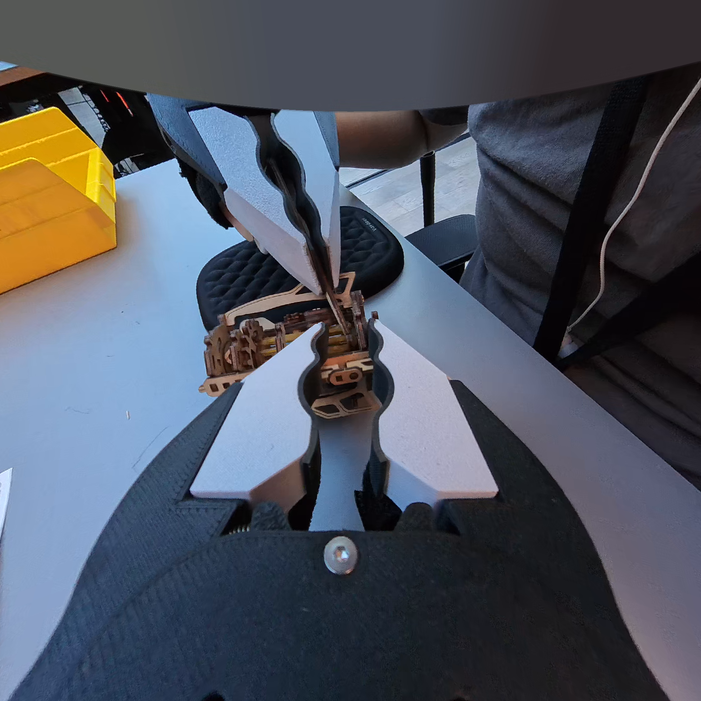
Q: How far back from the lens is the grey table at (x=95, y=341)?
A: Around 269 mm.
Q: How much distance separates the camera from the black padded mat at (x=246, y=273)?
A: Around 263 mm.
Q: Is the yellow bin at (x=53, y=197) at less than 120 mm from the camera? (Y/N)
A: N.
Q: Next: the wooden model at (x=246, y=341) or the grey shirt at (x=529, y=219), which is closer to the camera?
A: The wooden model.
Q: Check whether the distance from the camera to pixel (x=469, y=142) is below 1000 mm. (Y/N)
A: N.
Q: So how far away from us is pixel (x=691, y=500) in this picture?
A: Around 140 mm.
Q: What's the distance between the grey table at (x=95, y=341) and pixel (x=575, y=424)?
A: Around 379 mm.
